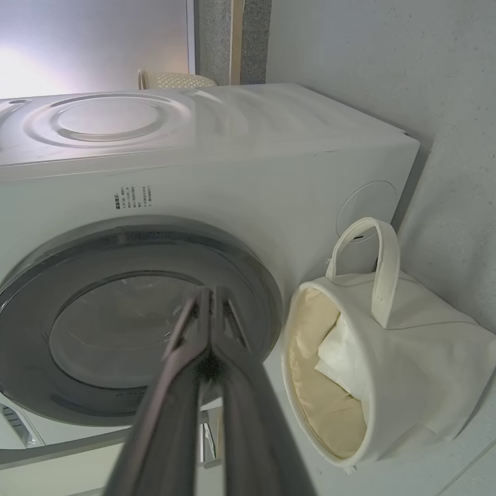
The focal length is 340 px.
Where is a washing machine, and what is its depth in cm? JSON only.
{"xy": [23, 228], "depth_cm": 42.1}
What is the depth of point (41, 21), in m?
1.02
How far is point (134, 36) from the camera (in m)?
1.11
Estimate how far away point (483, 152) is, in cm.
45.6
